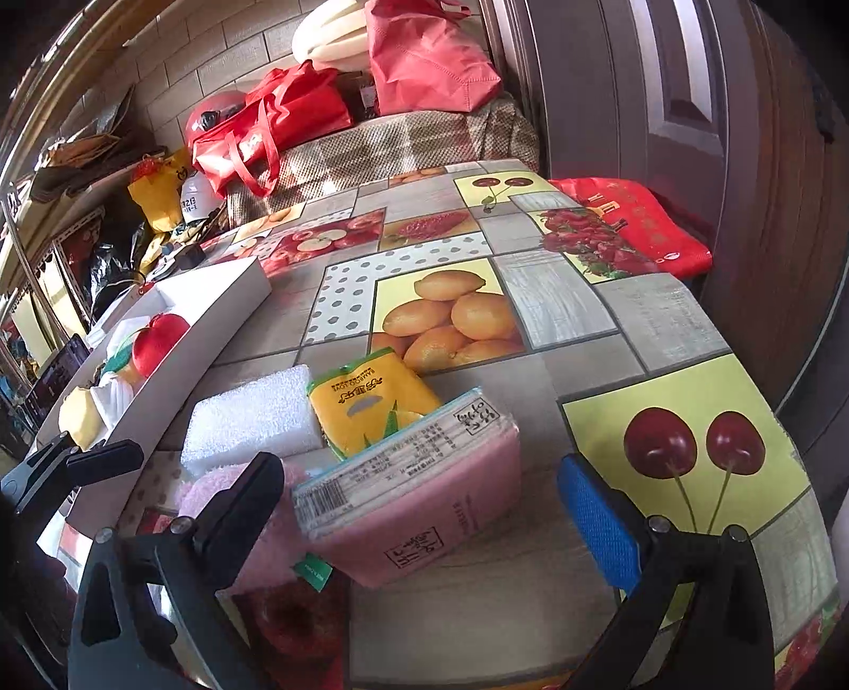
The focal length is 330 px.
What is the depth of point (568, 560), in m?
0.098
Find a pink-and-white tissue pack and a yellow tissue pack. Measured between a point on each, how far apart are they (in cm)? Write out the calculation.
Pink-and-white tissue pack: pixel (393, 509), depth: about 8.2 cm
Yellow tissue pack: pixel (372, 396), depth: about 14.6 cm
Offset in the image plane: about 2.8 cm
Depth offset = 14.6 - 8.2 = 6.4 cm
Total distance = sqrt(offset in the image plane^2 + depth offset^2) = sqrt(2.8^2 + 6.4^2) = 7.0 cm
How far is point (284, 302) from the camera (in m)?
0.290
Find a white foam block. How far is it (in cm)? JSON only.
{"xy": [269, 413], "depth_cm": 16.3}
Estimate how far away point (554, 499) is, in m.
0.118
